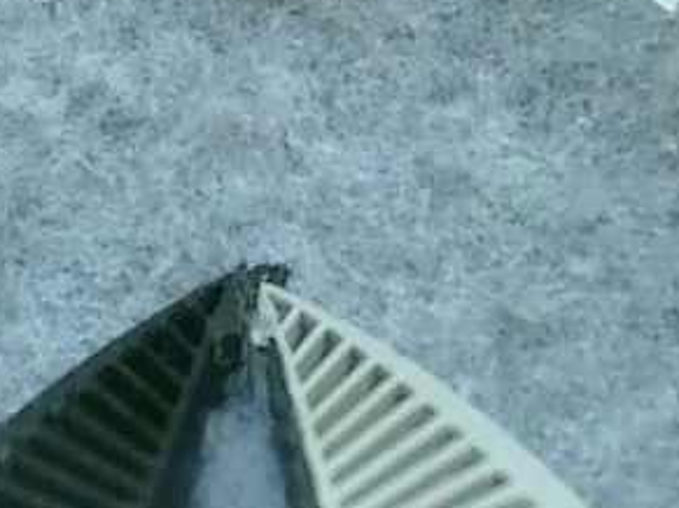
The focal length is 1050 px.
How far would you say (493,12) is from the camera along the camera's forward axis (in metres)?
0.128

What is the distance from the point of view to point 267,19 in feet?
0.429

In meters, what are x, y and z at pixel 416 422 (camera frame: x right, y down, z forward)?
(0.007, 0.016, 0.104)

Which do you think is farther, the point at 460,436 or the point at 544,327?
the point at 544,327

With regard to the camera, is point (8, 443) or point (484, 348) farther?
point (484, 348)

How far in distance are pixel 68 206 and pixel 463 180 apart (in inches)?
1.98

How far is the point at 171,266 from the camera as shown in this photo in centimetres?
13.3

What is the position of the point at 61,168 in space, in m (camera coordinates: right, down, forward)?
(-0.036, -0.011, 0.134)

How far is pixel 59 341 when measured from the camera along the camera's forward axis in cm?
13.5

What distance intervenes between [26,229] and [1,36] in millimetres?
26

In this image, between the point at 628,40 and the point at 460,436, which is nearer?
the point at 460,436

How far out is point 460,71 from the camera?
0.129m

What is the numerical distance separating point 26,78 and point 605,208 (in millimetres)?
75

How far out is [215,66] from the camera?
0.132 meters

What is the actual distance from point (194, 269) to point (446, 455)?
0.047 meters

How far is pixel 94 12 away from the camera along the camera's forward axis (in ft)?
0.434

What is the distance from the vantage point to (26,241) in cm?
13.5

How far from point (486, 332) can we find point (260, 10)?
0.049 metres

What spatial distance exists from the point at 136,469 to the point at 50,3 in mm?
65

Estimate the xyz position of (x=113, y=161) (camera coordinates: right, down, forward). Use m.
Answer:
(-0.029, -0.012, 0.133)

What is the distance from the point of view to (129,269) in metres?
0.134
